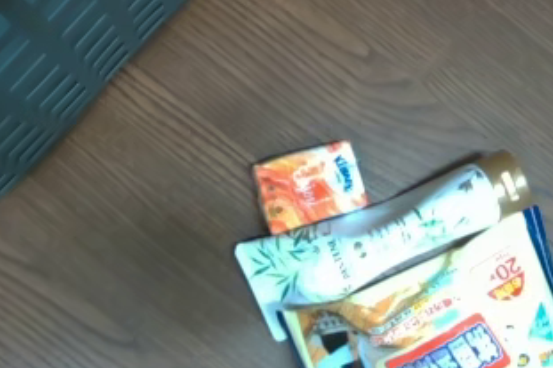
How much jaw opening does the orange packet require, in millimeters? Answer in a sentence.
I'd say 51 millimeters.

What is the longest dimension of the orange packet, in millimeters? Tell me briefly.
Approximately 73 millimeters.

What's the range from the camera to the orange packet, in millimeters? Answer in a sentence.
It's roughly 416 millimeters from the lens.

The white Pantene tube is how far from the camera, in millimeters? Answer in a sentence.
The depth is 411 millimeters.

